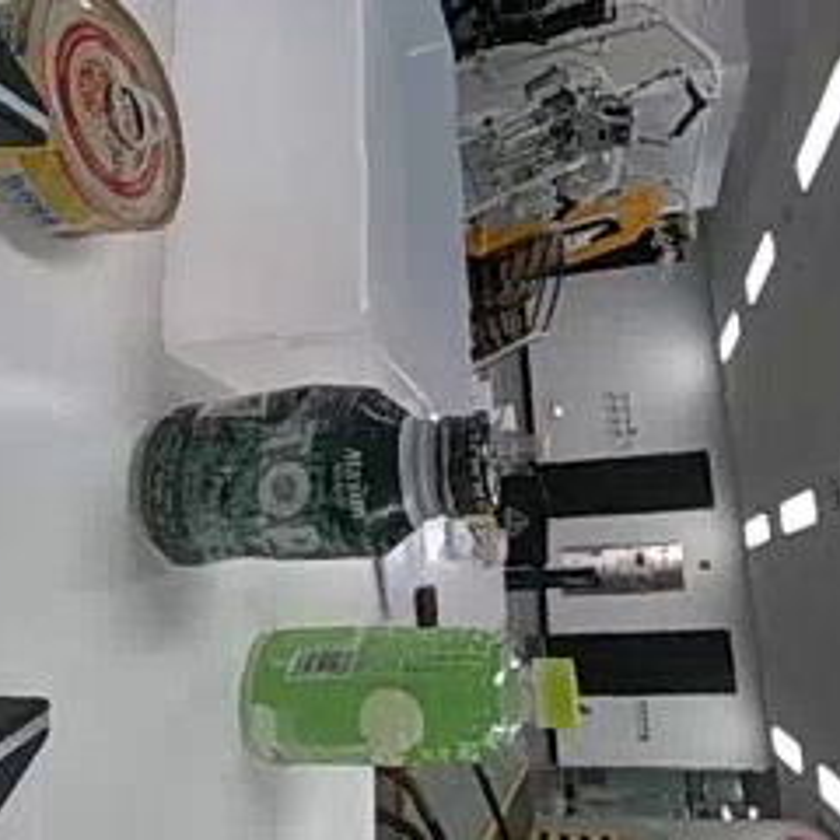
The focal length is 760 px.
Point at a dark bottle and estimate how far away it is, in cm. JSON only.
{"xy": [302, 474], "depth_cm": 27.1}
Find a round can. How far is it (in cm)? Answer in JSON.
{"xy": [96, 183], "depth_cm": 23.3}
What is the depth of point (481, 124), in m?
4.495
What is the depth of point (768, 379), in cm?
718.6
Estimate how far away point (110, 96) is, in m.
0.245
